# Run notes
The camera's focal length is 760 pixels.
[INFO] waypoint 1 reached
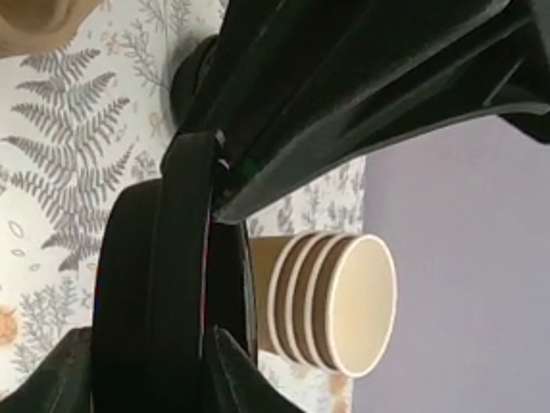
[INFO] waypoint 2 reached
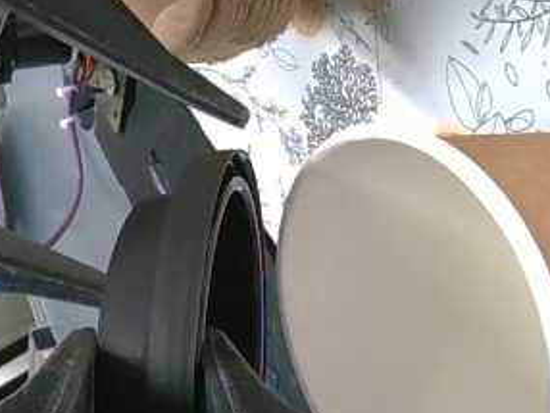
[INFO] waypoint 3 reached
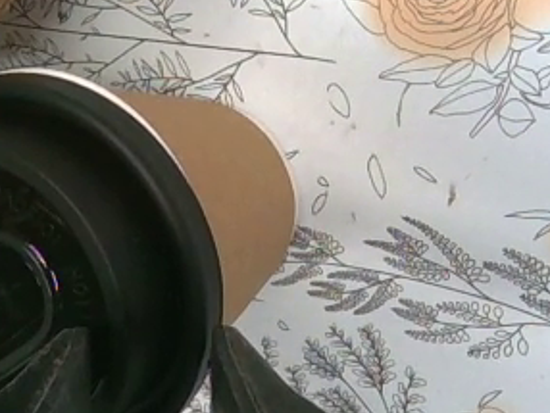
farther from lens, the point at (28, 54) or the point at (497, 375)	The point at (28, 54).
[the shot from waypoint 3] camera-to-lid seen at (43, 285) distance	14.3 centimetres.
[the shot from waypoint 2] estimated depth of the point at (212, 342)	13.2 centimetres.
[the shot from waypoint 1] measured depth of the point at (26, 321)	41.7 centimetres.
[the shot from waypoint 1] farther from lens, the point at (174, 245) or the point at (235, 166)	The point at (235, 166).
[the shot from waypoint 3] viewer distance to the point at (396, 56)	22.1 centimetres.
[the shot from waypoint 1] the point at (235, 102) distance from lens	17.4 centimetres.
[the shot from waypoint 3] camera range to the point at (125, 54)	25.1 centimetres.
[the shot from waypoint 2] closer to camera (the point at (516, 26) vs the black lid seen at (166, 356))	The black lid seen at (166, 356).
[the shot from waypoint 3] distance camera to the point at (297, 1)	22.7 centimetres.
